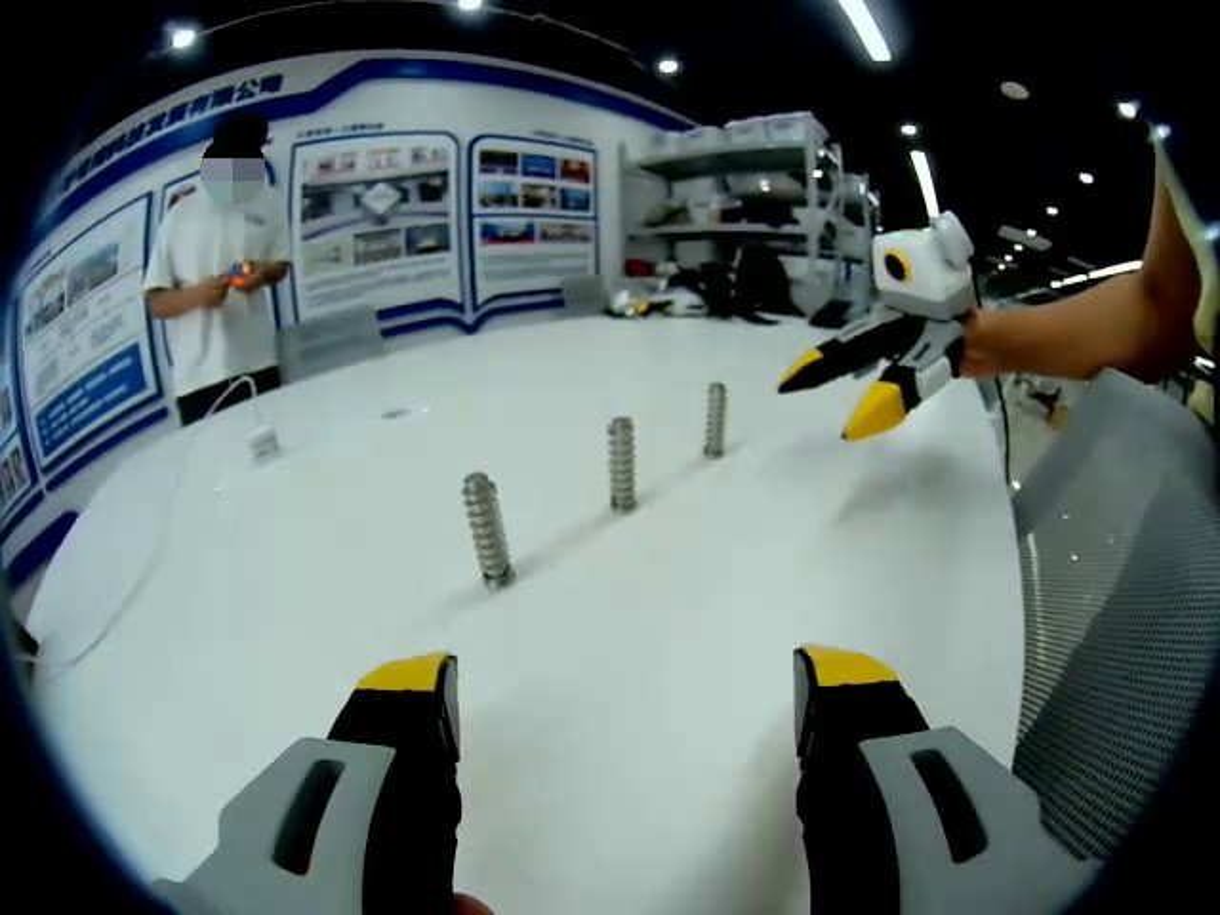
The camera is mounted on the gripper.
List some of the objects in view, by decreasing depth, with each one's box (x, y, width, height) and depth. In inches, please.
blue white poster: [471, 135, 128, 176], 85.2 in
metal storage shelf: [637, 143, 171, 38], 71.6 in
blue white poster: [290, 130, 171, 190], 60.4 in
gray mesh chair: [278, 309, 107, 72], 44.3 in
metal spring: [703, 383, 23, 76], 12.4 in
metal spring: [608, 417, 29, 96], 9.0 in
metal spring: [463, 473, 52, 116], 6.7 in

